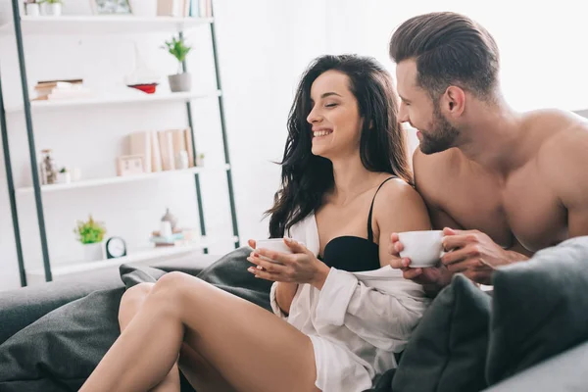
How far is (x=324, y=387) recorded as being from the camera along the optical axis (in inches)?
68.5

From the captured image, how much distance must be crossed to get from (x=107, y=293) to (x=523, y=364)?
150 centimetres

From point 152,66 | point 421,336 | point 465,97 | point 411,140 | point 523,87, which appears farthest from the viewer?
point 152,66

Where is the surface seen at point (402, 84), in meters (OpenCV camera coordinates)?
(0.27, -0.28, 1.90)

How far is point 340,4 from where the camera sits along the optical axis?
16.8 feet

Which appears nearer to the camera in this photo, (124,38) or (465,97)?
(465,97)

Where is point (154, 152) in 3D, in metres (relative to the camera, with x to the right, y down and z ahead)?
(-0.78, -0.24, 4.27)

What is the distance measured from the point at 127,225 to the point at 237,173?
2.78 feet

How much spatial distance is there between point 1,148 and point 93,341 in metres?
2.19

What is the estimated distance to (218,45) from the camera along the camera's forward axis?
487 cm

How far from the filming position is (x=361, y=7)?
4918mm

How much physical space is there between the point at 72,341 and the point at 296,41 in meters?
3.44

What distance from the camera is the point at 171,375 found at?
187 centimetres

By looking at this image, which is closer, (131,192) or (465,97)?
(465,97)

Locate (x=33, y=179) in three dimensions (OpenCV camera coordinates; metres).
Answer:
(-1.28, -0.08, 3.77)

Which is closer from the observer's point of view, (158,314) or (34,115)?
(158,314)

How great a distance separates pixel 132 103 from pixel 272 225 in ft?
8.02

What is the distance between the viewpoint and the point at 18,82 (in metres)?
4.07

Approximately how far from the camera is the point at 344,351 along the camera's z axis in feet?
5.92

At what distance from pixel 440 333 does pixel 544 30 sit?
272cm

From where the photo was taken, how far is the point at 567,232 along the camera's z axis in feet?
5.94

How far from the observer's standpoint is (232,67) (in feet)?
16.3

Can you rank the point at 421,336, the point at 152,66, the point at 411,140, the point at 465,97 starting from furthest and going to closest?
the point at 152,66 > the point at 411,140 > the point at 465,97 > the point at 421,336
